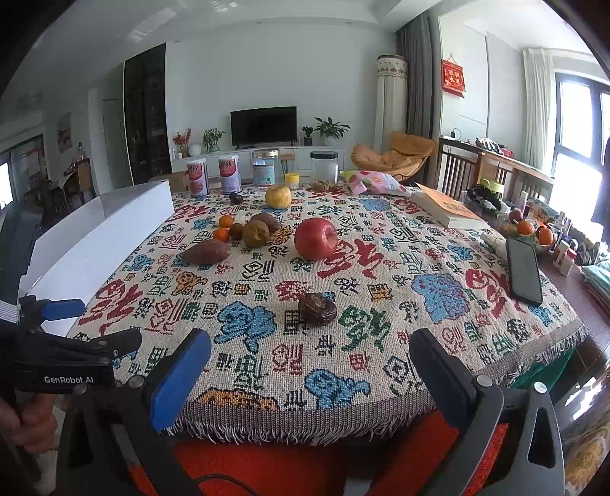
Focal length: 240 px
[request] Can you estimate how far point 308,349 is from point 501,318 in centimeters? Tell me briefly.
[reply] Point 501,318 and point 308,349 are 27.9cm apart.
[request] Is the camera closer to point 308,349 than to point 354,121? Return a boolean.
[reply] true
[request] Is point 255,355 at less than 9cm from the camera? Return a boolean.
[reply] false
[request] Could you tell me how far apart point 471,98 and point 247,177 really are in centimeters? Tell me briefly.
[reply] distance from point 471,98 to point 247,177 is roughly 298.6cm
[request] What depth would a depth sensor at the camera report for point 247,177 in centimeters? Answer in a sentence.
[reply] From where the picture was taken, point 247,177 is about 281.1cm away.
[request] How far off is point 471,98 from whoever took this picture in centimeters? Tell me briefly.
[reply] In this image, the depth of point 471,98 is roughly 170.8cm.
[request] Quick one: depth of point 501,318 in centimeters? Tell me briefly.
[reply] The scene depth at point 501,318 is 24.6cm.
